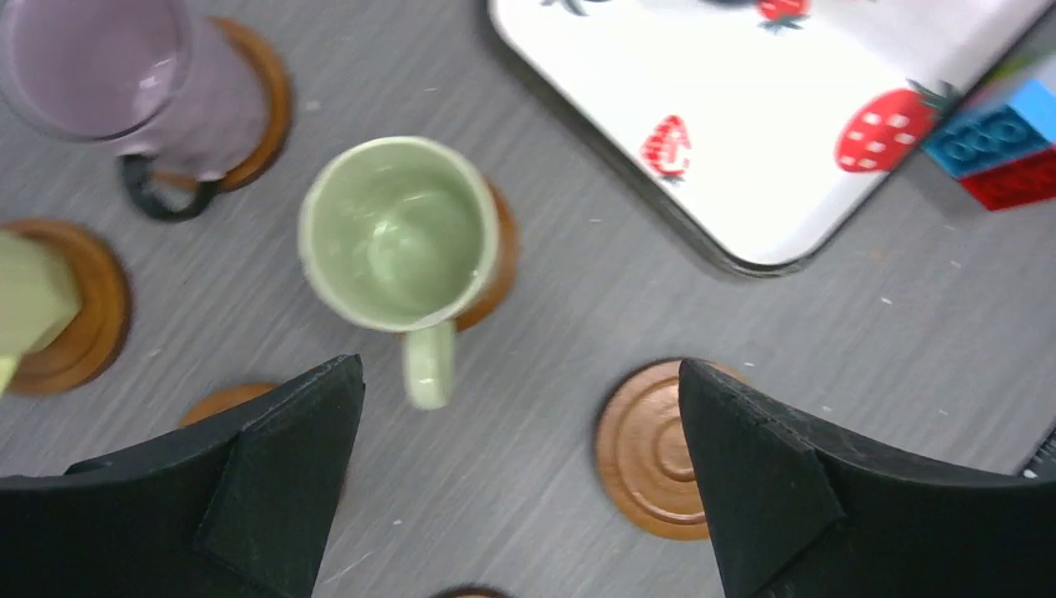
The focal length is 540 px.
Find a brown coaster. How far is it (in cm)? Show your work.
Location: (643, 454)
Endpoints: (633, 375), (659, 535)
Apparent span = sqrt((659 - 633)**2 + (535 - 375)**2) = 162 px
Actual span ~ 9.8 cm
Distance = focal length * actual span / apparent span = 540 * 9.8 / 162 = 32.7 cm
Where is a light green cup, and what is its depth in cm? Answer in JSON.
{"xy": [397, 237], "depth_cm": 32.8}
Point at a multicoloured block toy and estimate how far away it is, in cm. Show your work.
Location: (991, 146)
Endpoints: (990, 81), (990, 208)
Apparent span = 208 - 81 = 127 px
Actual span ~ 7.5 cm
Distance = focal length * actual span / apparent span = 540 * 7.5 / 127 = 31.9 cm
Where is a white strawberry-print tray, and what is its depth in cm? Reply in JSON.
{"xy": [763, 100], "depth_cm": 33.5}
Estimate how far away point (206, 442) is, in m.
0.084
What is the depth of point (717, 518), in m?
0.118
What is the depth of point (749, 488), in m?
0.102
